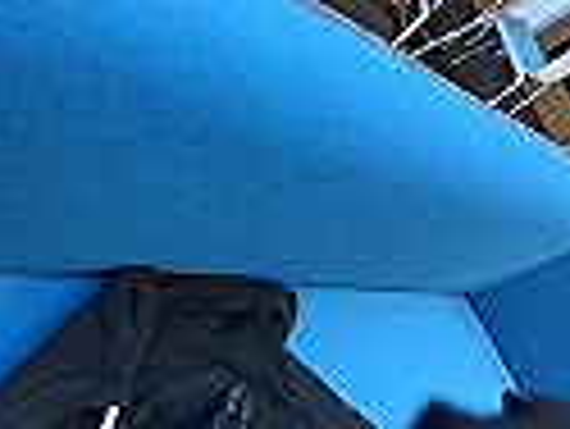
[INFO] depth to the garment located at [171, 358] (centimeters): 43.9
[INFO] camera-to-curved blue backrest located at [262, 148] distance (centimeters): 32.3
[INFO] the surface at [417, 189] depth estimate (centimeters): 43.2
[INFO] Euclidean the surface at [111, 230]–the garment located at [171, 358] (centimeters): 16.1
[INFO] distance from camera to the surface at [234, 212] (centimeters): 38.9
